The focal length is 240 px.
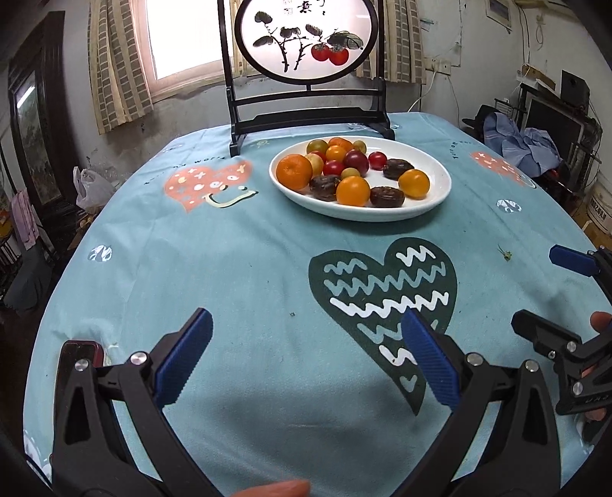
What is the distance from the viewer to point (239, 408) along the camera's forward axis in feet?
0.41

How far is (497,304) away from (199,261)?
0.30 metres

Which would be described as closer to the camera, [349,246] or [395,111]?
[349,246]

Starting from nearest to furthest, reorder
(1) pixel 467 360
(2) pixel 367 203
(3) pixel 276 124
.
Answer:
(1) pixel 467 360 → (2) pixel 367 203 → (3) pixel 276 124

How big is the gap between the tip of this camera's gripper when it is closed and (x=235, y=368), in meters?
0.08

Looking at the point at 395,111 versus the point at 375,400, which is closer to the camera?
the point at 375,400

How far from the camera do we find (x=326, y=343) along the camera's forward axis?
0.535 ft

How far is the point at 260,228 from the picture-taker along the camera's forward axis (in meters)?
0.26

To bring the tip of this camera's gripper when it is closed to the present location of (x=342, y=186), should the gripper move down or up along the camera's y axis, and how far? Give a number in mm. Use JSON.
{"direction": "up", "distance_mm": 96}

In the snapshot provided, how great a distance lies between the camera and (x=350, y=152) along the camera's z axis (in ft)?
1.03

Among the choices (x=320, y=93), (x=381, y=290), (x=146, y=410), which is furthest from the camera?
(x=320, y=93)

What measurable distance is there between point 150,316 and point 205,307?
60 millimetres

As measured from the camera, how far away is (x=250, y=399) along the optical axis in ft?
0.43

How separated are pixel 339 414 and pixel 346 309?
8.6 cm

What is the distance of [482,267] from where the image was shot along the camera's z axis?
7.81 inches

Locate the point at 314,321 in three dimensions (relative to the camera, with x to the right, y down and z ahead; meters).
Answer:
(0.006, 0.062, 0.178)

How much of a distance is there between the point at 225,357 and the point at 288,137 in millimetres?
465

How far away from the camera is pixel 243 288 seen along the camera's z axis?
0.667 ft

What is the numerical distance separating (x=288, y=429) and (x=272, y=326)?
3.25 inches

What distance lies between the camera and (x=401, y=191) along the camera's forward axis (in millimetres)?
255

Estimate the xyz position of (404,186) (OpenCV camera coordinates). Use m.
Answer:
(0.124, -0.071, 0.274)

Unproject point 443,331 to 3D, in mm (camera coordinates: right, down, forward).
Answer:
(112, 73, 158)

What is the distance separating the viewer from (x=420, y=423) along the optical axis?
0.355ft

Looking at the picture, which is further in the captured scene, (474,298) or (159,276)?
(159,276)

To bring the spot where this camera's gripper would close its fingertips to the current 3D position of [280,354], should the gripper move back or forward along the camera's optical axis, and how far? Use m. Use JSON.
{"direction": "forward", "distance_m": 0.028}

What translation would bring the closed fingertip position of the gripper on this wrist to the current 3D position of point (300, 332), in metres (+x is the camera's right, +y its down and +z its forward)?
(-0.004, 0.034, 0.041)

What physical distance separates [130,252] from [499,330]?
41.3 centimetres
